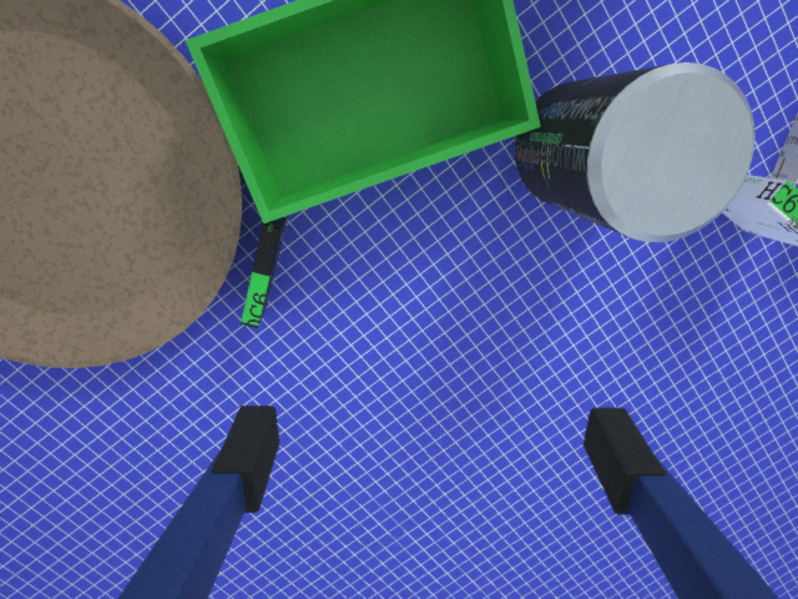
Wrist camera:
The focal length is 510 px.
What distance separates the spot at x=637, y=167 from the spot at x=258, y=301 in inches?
8

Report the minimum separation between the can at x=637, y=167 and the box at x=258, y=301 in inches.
6

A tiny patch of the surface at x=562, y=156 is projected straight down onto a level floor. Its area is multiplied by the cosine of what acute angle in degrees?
90

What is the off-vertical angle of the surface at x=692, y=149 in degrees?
90

